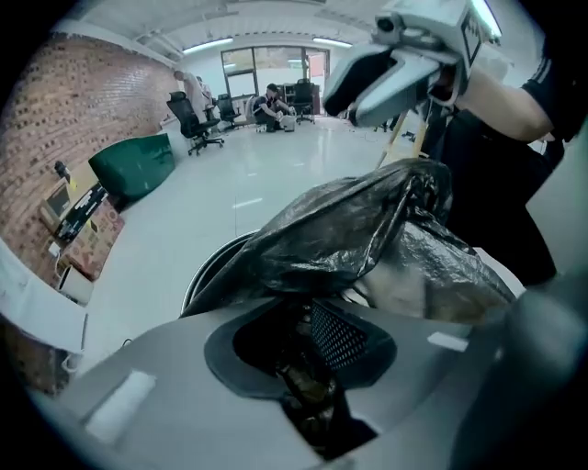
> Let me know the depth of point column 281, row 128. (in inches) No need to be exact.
92 inches
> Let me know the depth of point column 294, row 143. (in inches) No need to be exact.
64 inches
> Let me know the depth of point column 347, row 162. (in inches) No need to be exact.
45 inches
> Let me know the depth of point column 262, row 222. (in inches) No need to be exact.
26 inches
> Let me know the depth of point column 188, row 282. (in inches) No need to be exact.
18 inches
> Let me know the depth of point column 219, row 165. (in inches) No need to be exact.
50 inches
